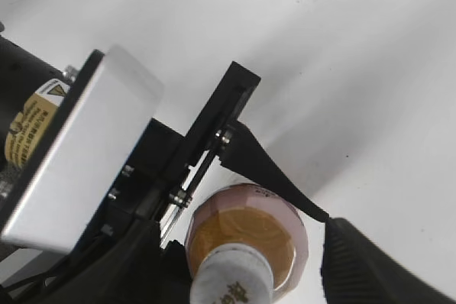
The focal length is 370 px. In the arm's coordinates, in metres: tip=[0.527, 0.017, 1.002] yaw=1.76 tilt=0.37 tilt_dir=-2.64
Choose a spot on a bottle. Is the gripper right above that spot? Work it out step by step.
Bottle: pixel (260, 267)
Where the gripper would land: (253, 215)
Error right in the picture ≈ 0.005 m
Error up in the picture ≈ -0.011 m
Picture right, in the arm's axes = (cos(yaw), sin(yaw)) = (cos(1.76), sin(1.76)) = (-0.188, 0.982)
Picture up, in the arm's axes = (-sin(yaw), cos(yaw)) = (-0.982, -0.188)
Move = error right × picture right + error up × picture up = 0.005 × (-0.188, 0.982) + (-0.011) × (-0.982, -0.188) = (0.010, 0.007) m
New position = tip + move = (0.527, 0.017) + (0.010, 0.007) = (0.537, 0.024) m
Distance to move = √(0.010² + 0.007²) = 0.012 m
Lined up (within 0.02 m)? 0.012 < 0.02, so yes
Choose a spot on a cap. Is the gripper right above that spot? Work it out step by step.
Cap: pixel (231, 292)
Where the gripper would land: (253, 215)
Error right in the picture ≈ -0.005 m
Error up in the picture ≈ -0.018 m
Picture right, in the arm's axes = (cos(yaw), sin(yaw)) = (cos(1.76), sin(1.76)) = (-0.188, 0.982)
Picture up, in the arm's axes = (-sin(yaw), cos(yaw)) = (-0.982, -0.188)
Move = error right × picture right + error up × picture up = -0.005 × (-0.188, 0.982) + (-0.018) × (-0.982, -0.188) = (0.019, -0.002) m
New position = tip + move = (0.527, 0.017) + (0.019, -0.002) = (0.546, 0.015) m
Distance to move = √(0.019² + (-0.002)²) = 0.019 m
Lined up (within 0.02 m)? 0.019 < 0.02, so yes
